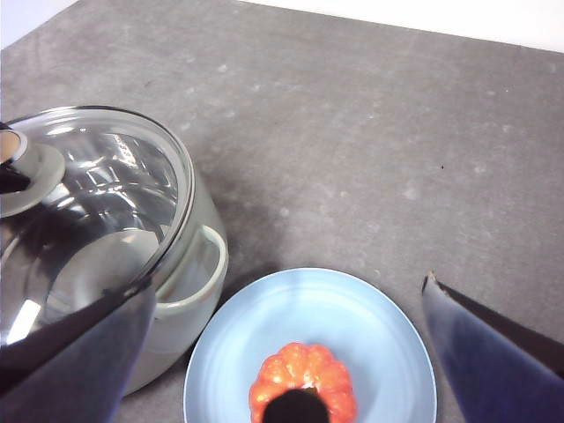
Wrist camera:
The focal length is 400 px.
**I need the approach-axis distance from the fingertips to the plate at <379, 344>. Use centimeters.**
Around 16.8 cm to go.

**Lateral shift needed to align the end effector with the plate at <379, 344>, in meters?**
Looks like 0.080 m right.

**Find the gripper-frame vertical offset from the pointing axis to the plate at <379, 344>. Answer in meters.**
Move 0.164 m down.

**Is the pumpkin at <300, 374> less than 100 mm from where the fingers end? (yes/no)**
no

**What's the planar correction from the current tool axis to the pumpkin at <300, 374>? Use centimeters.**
Move 0.8 cm right and 14.4 cm down.

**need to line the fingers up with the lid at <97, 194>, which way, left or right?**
It's left for the lid at <97, 194>.

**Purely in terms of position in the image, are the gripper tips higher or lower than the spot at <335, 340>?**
The gripper tips are higher in the image.

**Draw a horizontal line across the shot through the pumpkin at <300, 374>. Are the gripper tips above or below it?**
In the shot, the gripper tips are above the pumpkin at <300, 374>.

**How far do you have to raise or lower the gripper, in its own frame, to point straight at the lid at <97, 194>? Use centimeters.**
Shift 6.1 cm down.

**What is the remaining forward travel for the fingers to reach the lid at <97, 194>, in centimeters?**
Still 27.4 cm.

